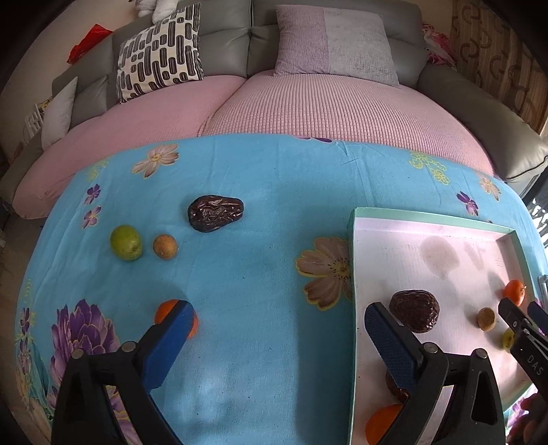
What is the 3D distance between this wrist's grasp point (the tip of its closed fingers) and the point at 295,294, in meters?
0.045

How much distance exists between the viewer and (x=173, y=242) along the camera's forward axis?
0.188m

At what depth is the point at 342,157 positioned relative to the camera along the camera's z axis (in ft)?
0.849

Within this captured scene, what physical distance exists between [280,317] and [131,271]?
0.165 m

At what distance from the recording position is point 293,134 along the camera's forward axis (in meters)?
0.322

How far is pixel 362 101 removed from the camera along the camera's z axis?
1.190 feet

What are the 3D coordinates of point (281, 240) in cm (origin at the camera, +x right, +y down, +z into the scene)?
(0.4, -0.1, 20.0)

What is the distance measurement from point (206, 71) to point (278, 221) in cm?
79.6

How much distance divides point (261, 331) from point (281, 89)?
49.7 cm

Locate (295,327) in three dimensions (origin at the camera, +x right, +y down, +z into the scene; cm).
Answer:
(1.4, 6.8, 15.7)

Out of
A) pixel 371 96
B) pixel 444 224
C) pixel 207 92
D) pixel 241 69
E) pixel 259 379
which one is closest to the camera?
pixel 259 379

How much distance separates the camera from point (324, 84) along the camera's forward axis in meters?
0.416

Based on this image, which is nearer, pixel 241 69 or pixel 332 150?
pixel 332 150

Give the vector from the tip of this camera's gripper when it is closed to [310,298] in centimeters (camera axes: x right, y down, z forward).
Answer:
(2.7, 1.3, 3.9)

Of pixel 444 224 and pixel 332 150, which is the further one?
pixel 332 150

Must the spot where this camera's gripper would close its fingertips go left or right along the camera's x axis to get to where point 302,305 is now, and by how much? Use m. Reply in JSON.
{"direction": "right", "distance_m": 0.021}

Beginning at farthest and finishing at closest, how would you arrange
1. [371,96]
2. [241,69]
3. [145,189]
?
[241,69]
[371,96]
[145,189]

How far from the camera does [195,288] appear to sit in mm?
176

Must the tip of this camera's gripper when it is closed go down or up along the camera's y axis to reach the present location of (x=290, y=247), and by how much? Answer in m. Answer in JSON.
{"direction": "up", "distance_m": 0.029}

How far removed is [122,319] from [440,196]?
409mm

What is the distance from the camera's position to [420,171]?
9.73 inches

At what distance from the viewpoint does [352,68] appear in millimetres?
441

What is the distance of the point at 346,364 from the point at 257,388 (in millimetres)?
71

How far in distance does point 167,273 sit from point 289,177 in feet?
0.562

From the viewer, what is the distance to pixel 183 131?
0.373m

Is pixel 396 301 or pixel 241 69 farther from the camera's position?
pixel 241 69

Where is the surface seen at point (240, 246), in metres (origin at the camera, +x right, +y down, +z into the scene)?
(-0.036, 0.005, 0.197)
